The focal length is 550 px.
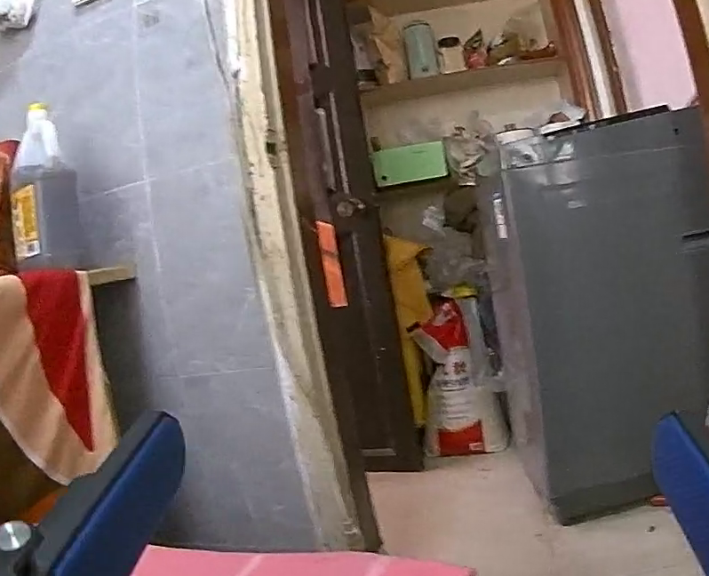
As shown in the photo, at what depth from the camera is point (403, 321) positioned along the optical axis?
166.2 centimetres

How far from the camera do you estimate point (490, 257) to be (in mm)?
1382

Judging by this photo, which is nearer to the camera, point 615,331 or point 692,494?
point 692,494

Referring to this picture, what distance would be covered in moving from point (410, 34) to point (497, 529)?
1708mm

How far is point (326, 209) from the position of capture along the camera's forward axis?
61.57 inches

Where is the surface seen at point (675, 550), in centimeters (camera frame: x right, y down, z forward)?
(62.4, 53.9, 86.1)

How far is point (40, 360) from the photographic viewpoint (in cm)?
56.5

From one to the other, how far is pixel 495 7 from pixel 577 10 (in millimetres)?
344

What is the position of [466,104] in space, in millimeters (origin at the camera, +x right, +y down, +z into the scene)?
(411, -689, 1937)

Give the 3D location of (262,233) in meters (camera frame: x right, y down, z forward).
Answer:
(-0.129, -0.076, 0.756)

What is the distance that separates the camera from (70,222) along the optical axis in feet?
2.163

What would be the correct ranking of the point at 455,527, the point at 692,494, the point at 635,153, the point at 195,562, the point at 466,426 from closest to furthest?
the point at 692,494
the point at 195,562
the point at 635,153
the point at 455,527
the point at 466,426

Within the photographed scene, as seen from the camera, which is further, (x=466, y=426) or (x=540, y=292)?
(x=466, y=426)

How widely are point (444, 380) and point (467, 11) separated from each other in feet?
4.615

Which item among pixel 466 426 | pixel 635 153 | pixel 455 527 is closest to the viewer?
pixel 635 153

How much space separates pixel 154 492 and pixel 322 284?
76.0cm

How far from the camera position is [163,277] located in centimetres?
77.9

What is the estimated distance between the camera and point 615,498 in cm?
105.5

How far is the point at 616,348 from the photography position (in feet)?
3.334

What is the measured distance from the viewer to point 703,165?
0.953 meters

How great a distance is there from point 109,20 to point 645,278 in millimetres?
1109

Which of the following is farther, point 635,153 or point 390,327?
point 390,327

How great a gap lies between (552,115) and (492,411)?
43.29 inches
